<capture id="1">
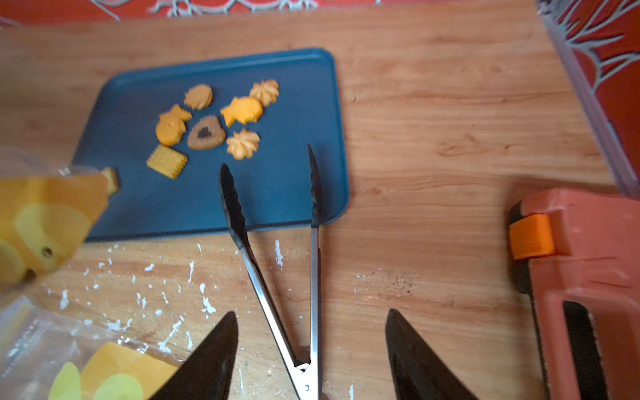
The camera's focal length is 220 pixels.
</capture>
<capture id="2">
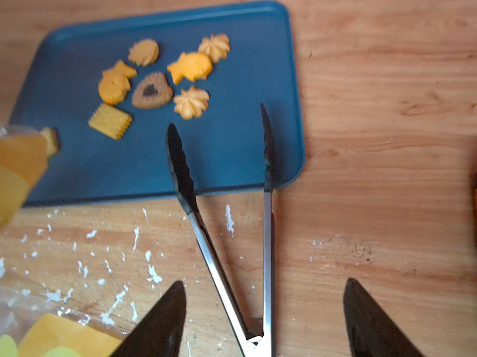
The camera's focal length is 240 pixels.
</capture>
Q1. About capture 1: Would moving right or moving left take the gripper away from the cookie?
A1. Right.

